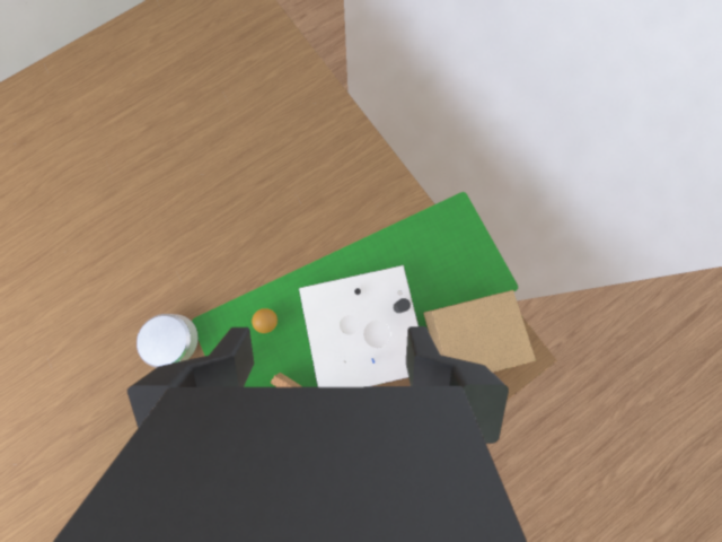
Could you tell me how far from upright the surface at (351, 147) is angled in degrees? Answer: 90
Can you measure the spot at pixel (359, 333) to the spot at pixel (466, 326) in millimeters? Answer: 167
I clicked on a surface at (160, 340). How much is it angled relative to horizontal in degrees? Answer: 0
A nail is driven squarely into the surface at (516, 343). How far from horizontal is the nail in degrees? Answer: 90
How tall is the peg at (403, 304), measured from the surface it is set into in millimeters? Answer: 60
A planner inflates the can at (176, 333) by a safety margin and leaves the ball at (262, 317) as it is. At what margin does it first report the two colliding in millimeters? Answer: 98
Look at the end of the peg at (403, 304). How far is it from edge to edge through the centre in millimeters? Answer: 20
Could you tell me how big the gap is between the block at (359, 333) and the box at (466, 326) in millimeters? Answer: 20
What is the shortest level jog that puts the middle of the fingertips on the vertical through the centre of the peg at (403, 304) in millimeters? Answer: 92
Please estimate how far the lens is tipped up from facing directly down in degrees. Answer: 9
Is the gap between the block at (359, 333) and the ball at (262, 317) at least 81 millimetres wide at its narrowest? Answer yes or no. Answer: No.
